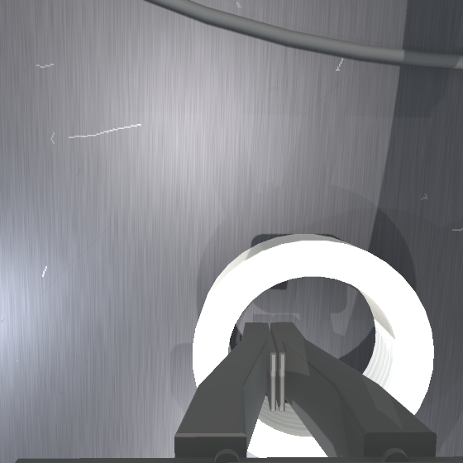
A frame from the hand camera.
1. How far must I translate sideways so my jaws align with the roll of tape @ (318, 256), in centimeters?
2.2cm to the right
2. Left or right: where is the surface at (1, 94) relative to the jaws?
left
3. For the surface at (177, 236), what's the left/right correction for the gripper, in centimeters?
4.4cm to the left
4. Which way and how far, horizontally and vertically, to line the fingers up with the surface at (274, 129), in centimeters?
0.5cm to the right; 9.7cm up
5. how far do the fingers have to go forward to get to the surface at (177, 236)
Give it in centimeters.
around 3.0cm
